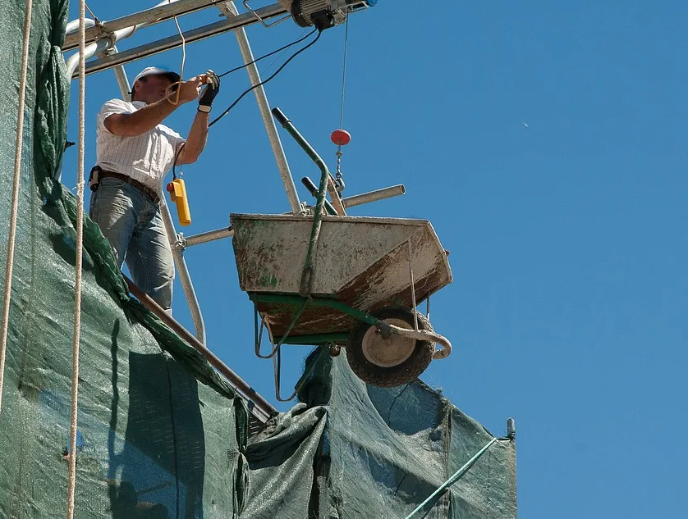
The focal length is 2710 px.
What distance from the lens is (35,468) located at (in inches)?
401

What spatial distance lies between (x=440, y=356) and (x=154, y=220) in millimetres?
1786

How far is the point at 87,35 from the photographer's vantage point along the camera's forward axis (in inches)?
644

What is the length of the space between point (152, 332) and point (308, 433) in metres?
3.41

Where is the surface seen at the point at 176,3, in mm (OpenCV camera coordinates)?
(-971, -1488, 15771)

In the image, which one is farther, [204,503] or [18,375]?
[204,503]

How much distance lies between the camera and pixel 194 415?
503 inches

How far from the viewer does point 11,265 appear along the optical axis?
9.81 metres

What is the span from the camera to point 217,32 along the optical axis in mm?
16083

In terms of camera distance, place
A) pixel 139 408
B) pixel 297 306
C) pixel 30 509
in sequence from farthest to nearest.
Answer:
pixel 297 306 → pixel 139 408 → pixel 30 509

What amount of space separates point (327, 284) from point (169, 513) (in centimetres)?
254

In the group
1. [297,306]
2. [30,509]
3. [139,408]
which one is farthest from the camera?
[297,306]

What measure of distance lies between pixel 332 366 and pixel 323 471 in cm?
108

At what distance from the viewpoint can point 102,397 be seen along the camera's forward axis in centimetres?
1139

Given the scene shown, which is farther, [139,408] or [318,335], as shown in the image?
[318,335]

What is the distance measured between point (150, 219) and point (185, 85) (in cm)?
78

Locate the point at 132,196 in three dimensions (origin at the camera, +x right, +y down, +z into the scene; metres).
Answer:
(-1.10, -0.33, 14.17)

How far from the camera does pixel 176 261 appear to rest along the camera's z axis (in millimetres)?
21625

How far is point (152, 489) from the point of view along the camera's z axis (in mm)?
11832

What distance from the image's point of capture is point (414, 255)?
14.3 meters

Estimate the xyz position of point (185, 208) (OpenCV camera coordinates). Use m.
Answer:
(-0.84, -0.27, 14.39)

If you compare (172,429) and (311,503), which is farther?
(311,503)

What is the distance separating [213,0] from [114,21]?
1049 millimetres
